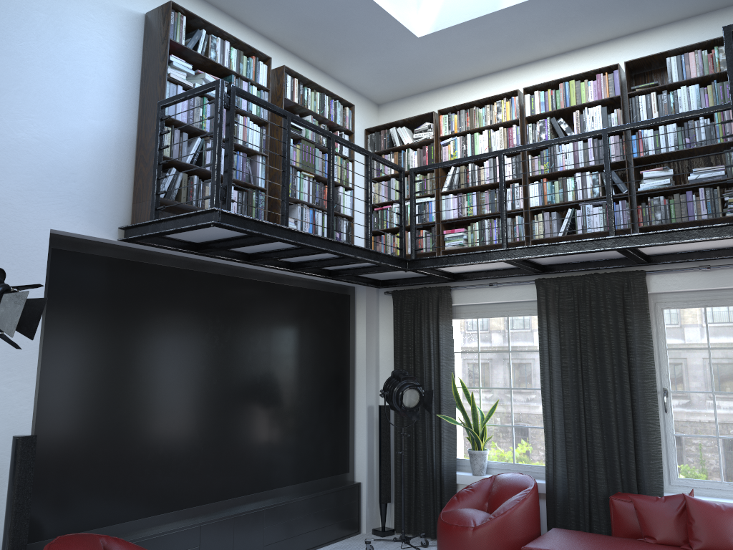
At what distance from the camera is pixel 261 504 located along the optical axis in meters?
5.23

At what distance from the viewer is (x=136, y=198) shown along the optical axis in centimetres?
438

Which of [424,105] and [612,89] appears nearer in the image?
[612,89]

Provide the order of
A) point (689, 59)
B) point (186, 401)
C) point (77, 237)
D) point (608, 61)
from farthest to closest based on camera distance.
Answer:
point (608, 61), point (689, 59), point (186, 401), point (77, 237)

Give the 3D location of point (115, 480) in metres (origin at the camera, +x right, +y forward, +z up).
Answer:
(-1.66, 4.21, -1.53)

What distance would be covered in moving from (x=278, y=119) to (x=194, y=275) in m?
1.51

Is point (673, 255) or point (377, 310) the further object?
point (377, 310)

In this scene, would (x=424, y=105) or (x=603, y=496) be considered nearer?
(x=603, y=496)

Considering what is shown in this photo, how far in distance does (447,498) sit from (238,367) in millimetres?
2345

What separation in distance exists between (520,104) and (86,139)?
3777 millimetres

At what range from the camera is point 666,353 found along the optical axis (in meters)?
5.25

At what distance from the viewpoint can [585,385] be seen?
538cm

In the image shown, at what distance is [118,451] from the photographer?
4.25 metres

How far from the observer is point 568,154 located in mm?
5591

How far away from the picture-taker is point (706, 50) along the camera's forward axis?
5065 mm

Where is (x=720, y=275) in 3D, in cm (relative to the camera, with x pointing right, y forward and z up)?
(279, 500, -20)

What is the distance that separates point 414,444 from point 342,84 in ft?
12.3

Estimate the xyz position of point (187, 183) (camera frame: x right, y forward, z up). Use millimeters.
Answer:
(-1266, 4497, 467)

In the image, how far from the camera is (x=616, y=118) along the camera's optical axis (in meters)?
5.38

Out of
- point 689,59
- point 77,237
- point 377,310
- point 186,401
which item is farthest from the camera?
point 377,310

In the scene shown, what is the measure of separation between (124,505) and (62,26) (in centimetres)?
318

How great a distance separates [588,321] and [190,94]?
3.67 metres

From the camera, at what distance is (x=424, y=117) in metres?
6.57
